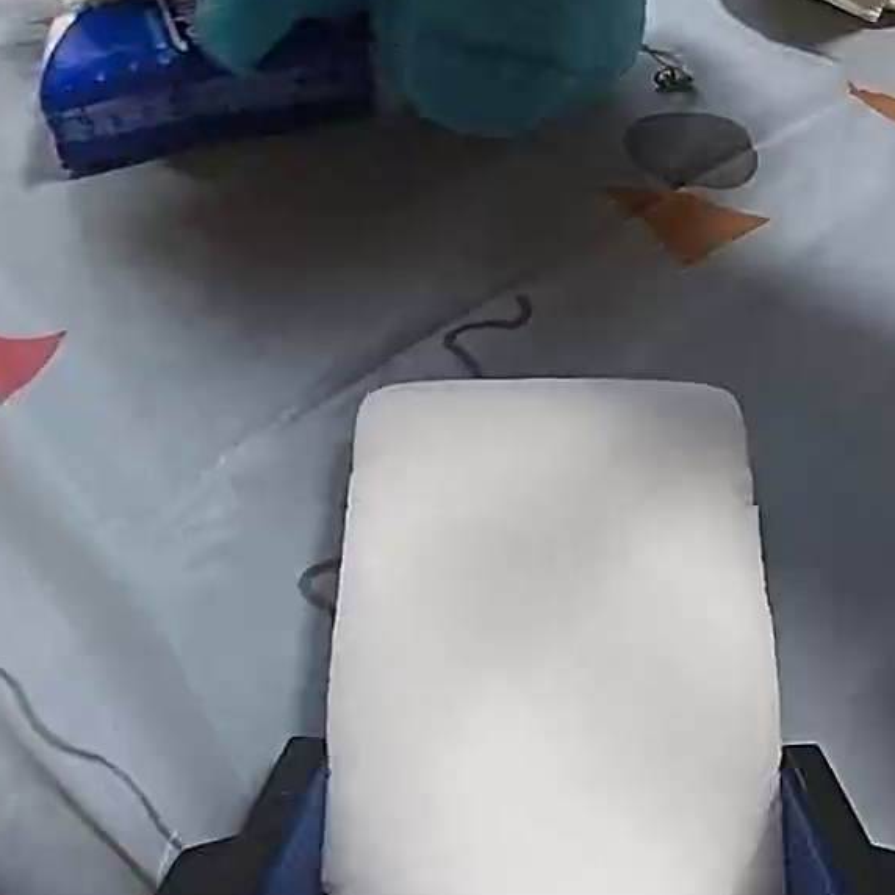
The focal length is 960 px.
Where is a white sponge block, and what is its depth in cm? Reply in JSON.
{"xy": [553, 861], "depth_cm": 11.0}
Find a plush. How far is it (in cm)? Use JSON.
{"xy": [499, 5], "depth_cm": 17.2}
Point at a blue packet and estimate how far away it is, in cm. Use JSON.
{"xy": [127, 91], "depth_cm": 18.1}
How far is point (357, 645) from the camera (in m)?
0.125
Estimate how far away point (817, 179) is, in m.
0.211
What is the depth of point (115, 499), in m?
0.150
